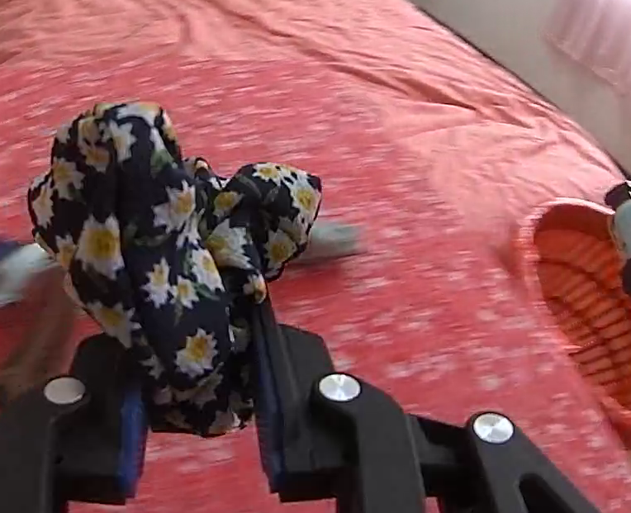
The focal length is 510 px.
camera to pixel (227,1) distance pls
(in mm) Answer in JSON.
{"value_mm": 1264}
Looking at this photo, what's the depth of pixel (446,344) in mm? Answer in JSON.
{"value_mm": 318}
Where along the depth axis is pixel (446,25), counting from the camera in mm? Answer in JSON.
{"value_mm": 2890}
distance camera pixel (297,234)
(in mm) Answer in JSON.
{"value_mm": 121}
